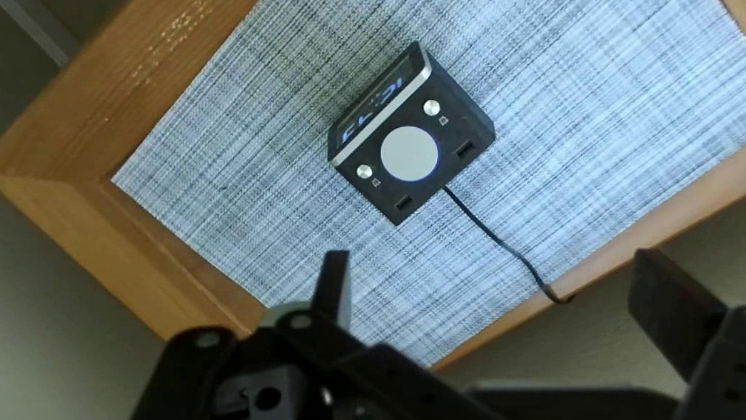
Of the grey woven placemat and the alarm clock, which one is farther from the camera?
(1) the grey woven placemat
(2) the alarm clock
(1)
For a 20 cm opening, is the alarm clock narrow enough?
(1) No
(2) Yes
(2)
